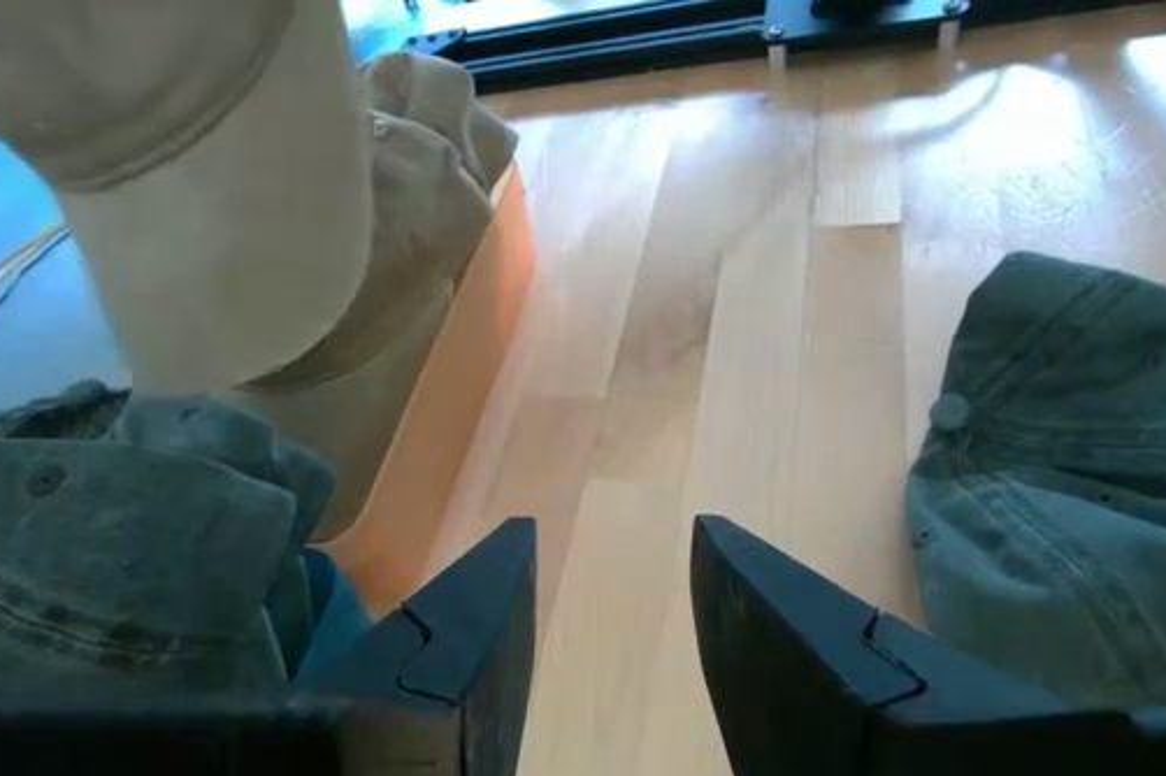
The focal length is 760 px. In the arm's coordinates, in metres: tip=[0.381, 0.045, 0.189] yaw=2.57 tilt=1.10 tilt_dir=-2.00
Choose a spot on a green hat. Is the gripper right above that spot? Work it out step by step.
Green hat: pixel (1099, 512)
Spot straight below the gripper: below the image
Gap right in the image ≈ 0.136 m
Gap up in the image ≈ 0.083 m
Image right, in the arm's axes = (cos(yaw), sin(yaw)) = (cos(2.57), sin(2.57)) = (-0.841, 0.541)
Image up, in the arm's axes = (-sin(yaw), cos(yaw)) = (-0.541, -0.841)
Move = gap right × image right + gap up × image up = 0.136 × (-0.841, 0.541) + 0.083 × (-0.541, -0.841) = (-0.159, 0.004) m
Target = tip + move = (0.381, 0.045) + (-0.159, 0.004) = (0.222, 0.049) m
Length of the move = √((-0.159)² + 0.004²) = 0.159 m
Lined up (within 0.02 m)? 0.159 ≥ 0.02, so no
